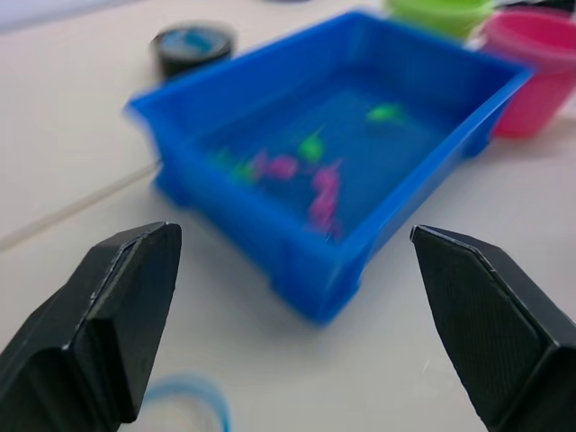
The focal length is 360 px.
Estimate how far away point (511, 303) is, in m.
0.06
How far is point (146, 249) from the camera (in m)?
0.07
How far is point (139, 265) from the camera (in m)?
0.07
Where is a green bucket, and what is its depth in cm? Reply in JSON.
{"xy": [453, 18], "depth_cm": 36.9}
